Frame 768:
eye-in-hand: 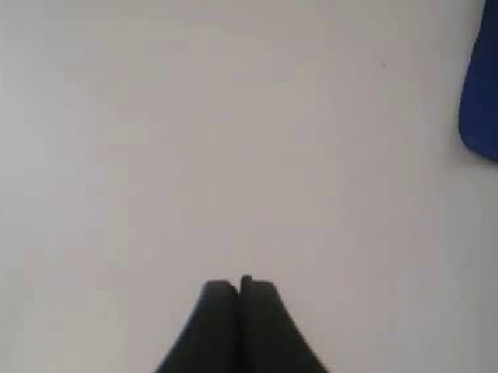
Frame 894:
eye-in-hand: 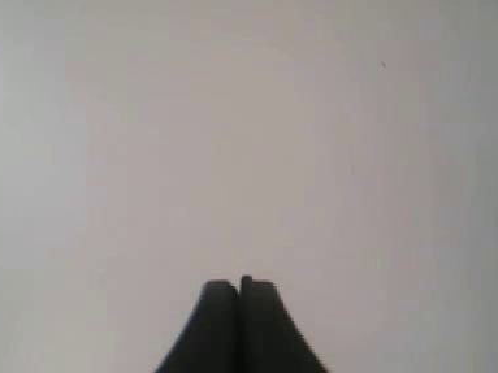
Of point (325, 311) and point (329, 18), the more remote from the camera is point (329, 18).
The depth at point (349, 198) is 18.3 inches.
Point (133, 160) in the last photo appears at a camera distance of 19.1 inches.
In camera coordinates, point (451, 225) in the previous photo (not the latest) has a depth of 17.8 inches.
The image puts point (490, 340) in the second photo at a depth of 16.3 inches.
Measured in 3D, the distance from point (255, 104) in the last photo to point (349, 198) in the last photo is 4.3 inches.
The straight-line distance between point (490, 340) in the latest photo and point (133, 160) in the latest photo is 10.8 inches.
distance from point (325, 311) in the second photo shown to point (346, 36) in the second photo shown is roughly 9.4 inches
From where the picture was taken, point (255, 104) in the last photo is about 19.9 inches away.
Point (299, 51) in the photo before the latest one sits 20.9 inches from the camera.
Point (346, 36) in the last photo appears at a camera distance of 21.1 inches.
